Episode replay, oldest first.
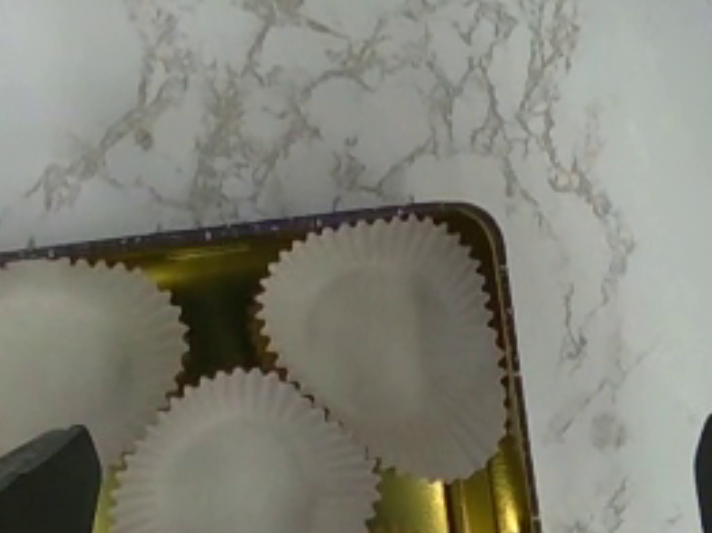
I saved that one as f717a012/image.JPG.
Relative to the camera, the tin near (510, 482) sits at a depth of 30.6 centimeters.
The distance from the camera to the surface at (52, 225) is 32.8 centimeters.
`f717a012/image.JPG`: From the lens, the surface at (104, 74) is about 33.5 centimeters away.
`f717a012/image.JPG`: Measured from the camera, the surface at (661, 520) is 34.9 centimeters away.
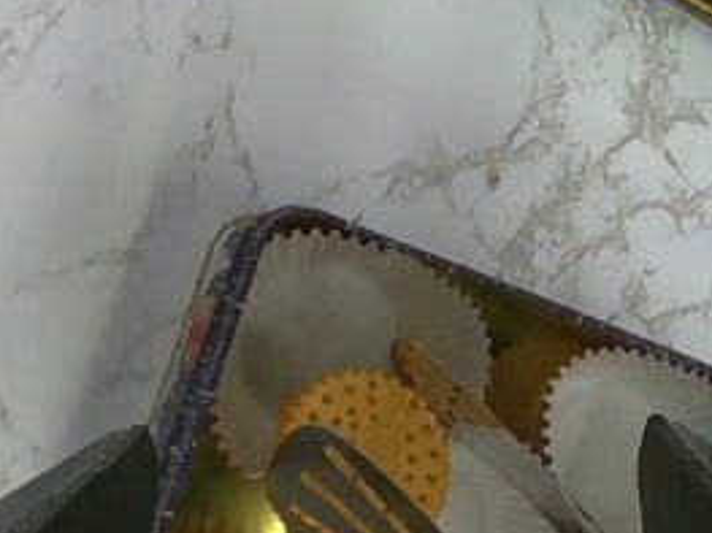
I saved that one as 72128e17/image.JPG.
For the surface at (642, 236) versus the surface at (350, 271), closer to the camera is the surface at (350, 271).
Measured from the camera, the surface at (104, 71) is 29.7 centimeters away.
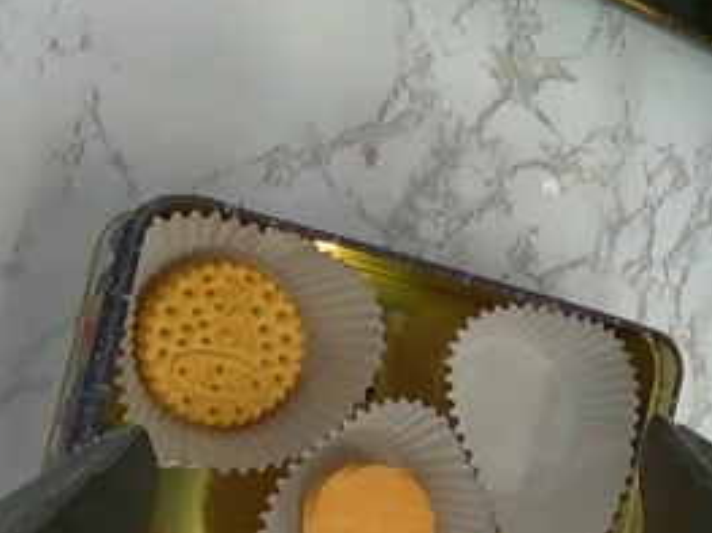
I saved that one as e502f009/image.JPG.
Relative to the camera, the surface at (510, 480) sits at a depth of 32.0 centimeters.
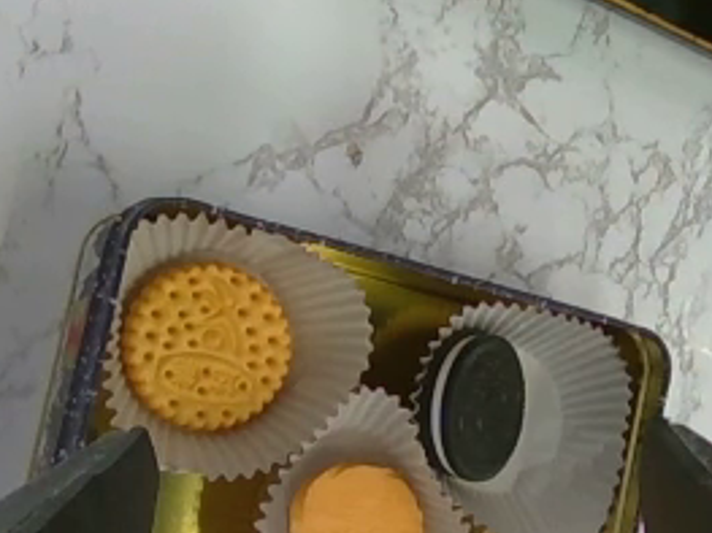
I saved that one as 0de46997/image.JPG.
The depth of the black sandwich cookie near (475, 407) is 31.7 centimeters.
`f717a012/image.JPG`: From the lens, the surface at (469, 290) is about 30.7 centimeters away.
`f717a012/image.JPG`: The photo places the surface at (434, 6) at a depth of 35.5 centimeters.
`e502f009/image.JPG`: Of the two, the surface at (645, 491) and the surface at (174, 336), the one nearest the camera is the surface at (645, 491).
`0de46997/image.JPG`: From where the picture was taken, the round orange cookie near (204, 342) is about 29.9 centimeters away.
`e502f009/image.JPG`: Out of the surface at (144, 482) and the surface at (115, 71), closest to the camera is the surface at (144, 482).
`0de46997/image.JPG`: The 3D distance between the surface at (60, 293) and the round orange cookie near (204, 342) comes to 4.3 centimeters.
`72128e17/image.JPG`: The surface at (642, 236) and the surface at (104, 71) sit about 17.9 centimeters from each other.
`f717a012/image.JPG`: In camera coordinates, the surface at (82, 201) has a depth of 33.0 centimeters.
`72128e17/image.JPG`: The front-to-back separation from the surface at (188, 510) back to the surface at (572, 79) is 6.6 centimeters.
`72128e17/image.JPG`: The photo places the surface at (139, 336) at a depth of 30.0 centimeters.
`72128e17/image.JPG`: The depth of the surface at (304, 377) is 29.5 centimeters.
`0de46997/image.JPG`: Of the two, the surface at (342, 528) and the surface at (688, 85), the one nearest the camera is the surface at (342, 528).
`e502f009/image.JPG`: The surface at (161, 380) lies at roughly 29.5 centimeters from the camera.
